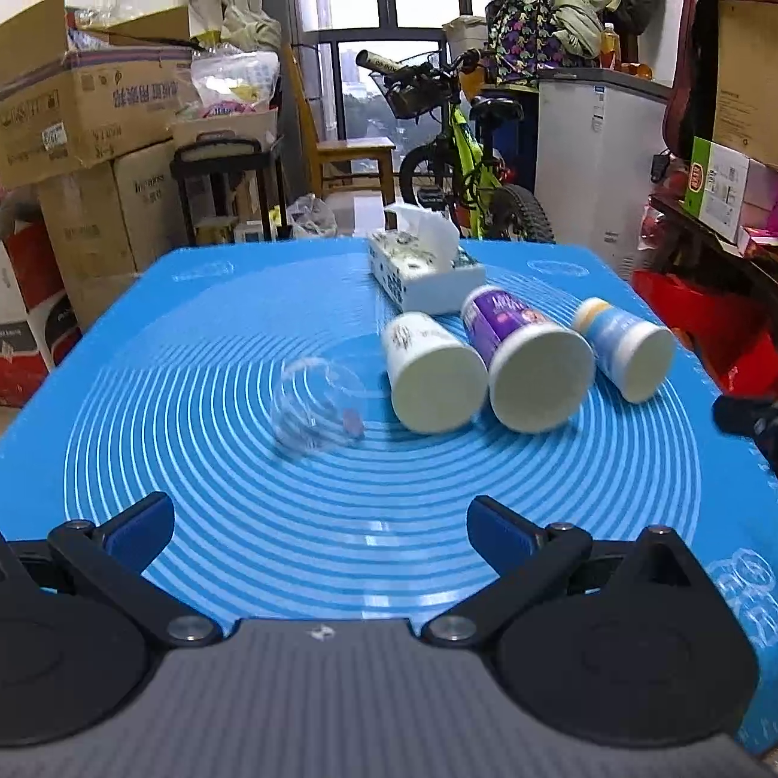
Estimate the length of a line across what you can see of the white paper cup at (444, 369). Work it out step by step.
True span ≈ 6.4 cm
Edge pixels: (388, 378), (483, 363)
Apparent span = √((483 - 388)² + (378 - 363)²) = 96 px
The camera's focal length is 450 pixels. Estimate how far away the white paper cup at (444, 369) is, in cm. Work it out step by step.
Depth = focal length × true span / apparent span = 450 × 6.4 / 96 = 30.0 cm
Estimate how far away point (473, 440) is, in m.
0.295
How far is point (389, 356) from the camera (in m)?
0.310
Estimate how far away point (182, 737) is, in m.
0.038
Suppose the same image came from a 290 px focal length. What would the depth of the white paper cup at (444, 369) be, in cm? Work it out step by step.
Depth = focal length × true span / apparent span = 290 × 6.4 / 96 = 19.3 cm
